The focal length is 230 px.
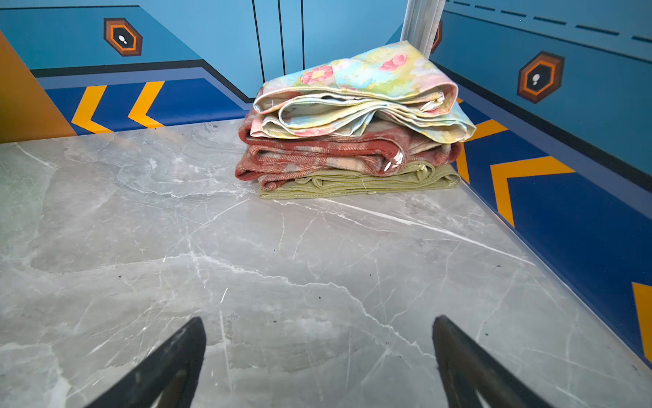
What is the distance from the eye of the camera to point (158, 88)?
37.4 centimetres

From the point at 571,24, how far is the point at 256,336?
0.383 m

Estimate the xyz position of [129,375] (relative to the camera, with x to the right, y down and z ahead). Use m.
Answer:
(-0.054, 0.048, 0.065)

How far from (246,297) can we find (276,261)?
0.121 ft

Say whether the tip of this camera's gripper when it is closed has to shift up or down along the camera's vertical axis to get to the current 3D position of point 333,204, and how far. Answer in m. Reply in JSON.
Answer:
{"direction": "up", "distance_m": 0.043}

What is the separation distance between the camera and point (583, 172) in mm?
224

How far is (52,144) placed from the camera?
33.4 centimetres

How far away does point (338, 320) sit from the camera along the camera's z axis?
0.176 m

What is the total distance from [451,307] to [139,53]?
0.494 metres

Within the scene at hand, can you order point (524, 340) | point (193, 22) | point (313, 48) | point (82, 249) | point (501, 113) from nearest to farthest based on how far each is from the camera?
1. point (524, 340)
2. point (82, 249)
3. point (501, 113)
4. point (193, 22)
5. point (313, 48)

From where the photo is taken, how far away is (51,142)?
0.338 m

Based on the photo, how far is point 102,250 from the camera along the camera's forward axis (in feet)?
0.708

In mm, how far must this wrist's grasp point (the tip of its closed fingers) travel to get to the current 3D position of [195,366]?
47

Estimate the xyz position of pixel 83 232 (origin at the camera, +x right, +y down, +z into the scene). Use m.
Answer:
(-0.235, 0.033, 0.228)

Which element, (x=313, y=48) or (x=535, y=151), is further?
(x=313, y=48)

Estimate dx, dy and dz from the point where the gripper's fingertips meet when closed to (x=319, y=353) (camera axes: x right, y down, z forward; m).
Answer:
(0.002, 0.052, 0.067)

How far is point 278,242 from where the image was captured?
22.4 centimetres

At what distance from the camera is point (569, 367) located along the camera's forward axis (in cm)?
15.7

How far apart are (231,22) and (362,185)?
0.305 metres

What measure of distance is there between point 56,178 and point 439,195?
1.540 ft

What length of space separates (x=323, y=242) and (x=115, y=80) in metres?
0.404

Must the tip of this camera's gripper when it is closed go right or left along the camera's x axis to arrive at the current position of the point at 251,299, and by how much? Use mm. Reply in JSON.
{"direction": "left", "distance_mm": 53}

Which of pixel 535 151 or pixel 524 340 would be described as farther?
pixel 535 151

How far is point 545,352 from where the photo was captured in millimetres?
163

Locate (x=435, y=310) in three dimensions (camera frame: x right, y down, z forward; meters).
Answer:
(0.093, 0.084, 0.181)

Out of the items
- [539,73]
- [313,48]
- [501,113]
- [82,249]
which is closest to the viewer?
[82,249]

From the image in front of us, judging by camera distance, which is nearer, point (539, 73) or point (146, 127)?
point (539, 73)
